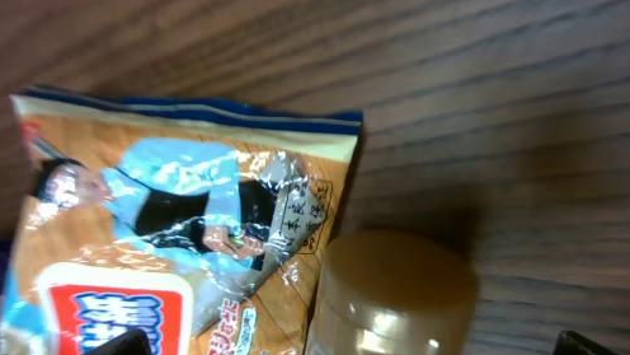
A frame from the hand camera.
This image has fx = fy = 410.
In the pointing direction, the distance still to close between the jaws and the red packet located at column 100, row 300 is 4.0 cm.
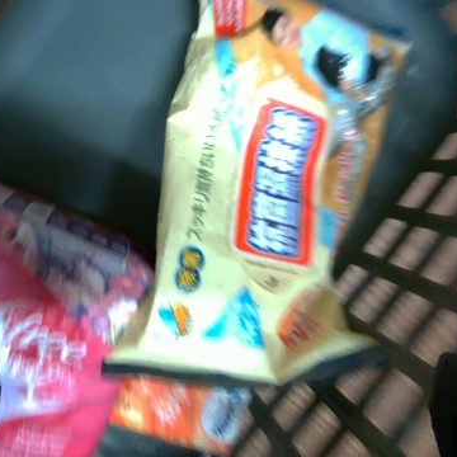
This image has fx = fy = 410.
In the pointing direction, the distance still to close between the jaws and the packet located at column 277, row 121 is 14.3 cm.
